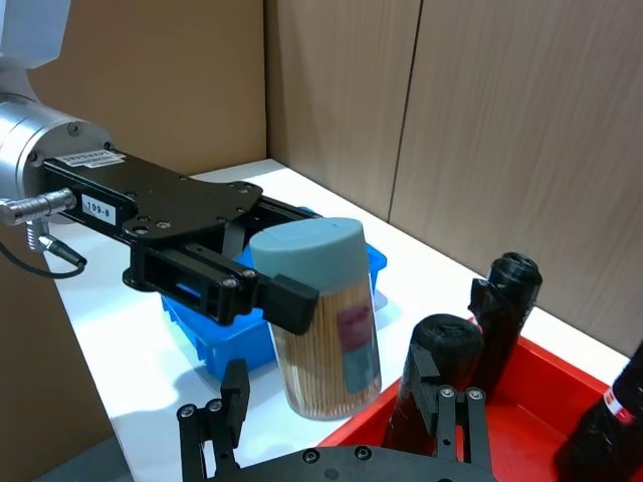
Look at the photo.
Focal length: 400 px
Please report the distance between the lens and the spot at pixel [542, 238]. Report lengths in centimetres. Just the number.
50.2
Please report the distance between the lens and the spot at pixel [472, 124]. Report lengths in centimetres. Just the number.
53.1
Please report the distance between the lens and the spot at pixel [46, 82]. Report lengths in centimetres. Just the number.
61.4
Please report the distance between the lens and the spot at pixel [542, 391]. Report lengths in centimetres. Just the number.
37.0
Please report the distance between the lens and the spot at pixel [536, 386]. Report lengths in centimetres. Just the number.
37.3
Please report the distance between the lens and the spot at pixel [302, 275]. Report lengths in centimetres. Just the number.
15.1
